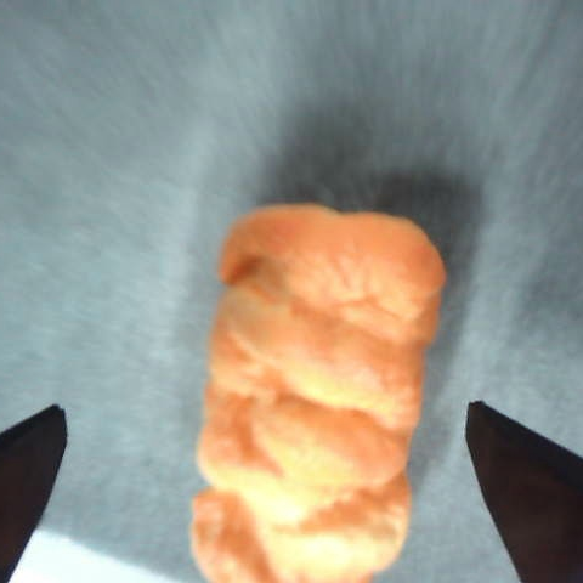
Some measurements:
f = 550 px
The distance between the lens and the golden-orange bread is 12.3 cm.
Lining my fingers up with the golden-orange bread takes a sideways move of 1.1 cm to the right.
